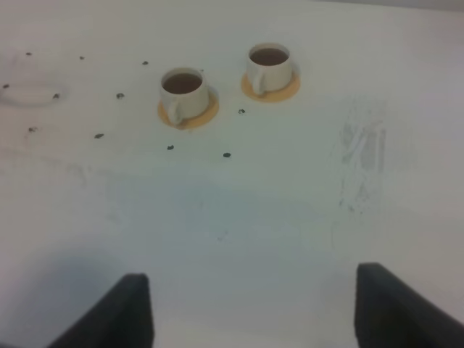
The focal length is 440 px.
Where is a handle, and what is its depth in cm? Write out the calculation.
Pixel: (258, 90)
Edges: (258, 70), (258, 94)
Apparent size = 94 - 70 = 24 px
Physical size ≈ 2.8 cm
Depth = focal length × physical size / apparent size = 440 × 2.8 / 24 = 51.3 cm
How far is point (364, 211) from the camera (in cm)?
41.9
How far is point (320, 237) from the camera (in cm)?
40.4
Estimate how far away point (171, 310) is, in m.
0.370
